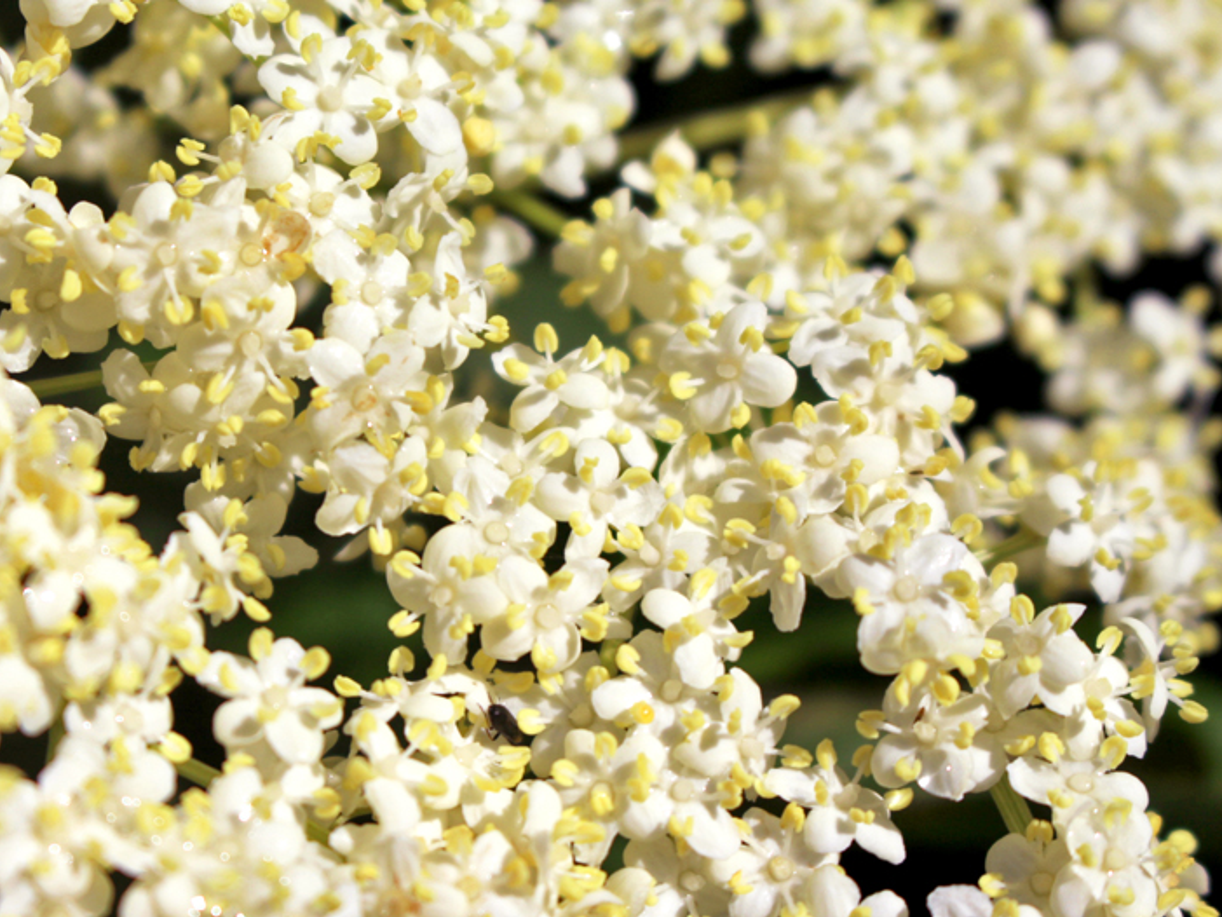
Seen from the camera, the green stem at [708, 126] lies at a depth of 9.8 centimeters.
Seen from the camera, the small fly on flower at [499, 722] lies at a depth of 7.1 centimeters.
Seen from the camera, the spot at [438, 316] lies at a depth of 7.3 centimeters.
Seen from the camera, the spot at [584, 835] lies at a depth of 6.8 centimeters.
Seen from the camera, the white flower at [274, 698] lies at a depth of 6.9 centimeters.
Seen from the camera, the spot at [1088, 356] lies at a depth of 11.1 centimeters.
